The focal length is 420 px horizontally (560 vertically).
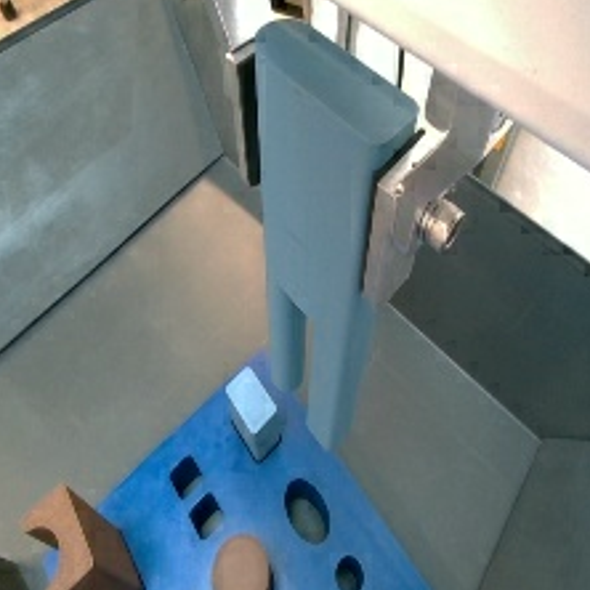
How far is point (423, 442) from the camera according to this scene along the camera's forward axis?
1.398 ft

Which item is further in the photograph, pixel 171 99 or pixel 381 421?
pixel 171 99

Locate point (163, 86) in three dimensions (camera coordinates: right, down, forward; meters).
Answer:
(-0.177, -0.211, 0.559)

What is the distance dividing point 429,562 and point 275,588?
150 mm

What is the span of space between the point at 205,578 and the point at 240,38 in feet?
1.019

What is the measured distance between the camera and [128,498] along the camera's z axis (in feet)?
1.167

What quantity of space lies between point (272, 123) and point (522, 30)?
0.258 feet

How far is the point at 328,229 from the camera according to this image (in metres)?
0.131

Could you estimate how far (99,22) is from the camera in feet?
1.701

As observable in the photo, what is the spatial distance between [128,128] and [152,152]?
3.6cm

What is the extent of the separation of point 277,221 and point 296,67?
1.87 inches

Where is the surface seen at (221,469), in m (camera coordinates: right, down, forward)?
(-0.064, 0.116, 0.366)

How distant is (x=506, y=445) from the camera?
0.425 metres

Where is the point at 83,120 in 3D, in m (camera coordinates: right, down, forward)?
(-0.259, -0.160, 0.508)

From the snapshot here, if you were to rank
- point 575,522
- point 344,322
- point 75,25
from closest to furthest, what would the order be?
point 344,322 < point 575,522 < point 75,25

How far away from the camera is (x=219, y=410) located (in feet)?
1.280

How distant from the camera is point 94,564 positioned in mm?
245

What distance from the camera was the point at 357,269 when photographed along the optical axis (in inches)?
5.15

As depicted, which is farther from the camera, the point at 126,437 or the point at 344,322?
the point at 126,437

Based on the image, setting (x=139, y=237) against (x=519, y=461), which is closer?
(x=519, y=461)

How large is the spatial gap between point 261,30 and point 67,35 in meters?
0.493

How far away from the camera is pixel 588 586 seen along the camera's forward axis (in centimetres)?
31.0

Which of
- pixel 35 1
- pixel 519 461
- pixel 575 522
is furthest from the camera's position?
pixel 35 1
